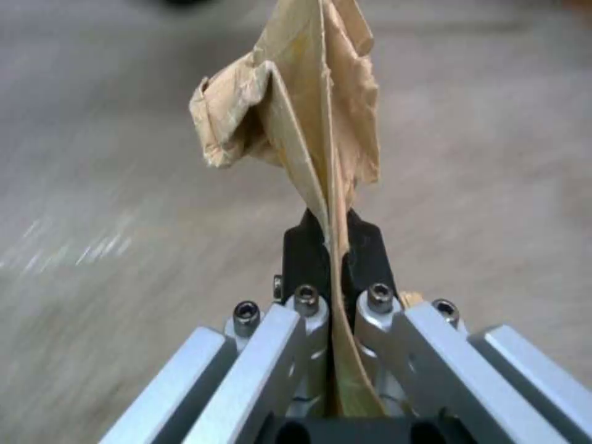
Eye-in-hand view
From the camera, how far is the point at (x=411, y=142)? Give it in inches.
15.6 inches.
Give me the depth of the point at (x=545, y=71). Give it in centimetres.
54.1 centimetres.
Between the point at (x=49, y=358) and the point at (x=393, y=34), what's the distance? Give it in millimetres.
607 millimetres.
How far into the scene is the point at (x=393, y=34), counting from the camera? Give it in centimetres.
56.3 centimetres.
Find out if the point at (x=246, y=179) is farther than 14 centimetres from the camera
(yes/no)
Yes.
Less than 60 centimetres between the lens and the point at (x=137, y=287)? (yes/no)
Yes.
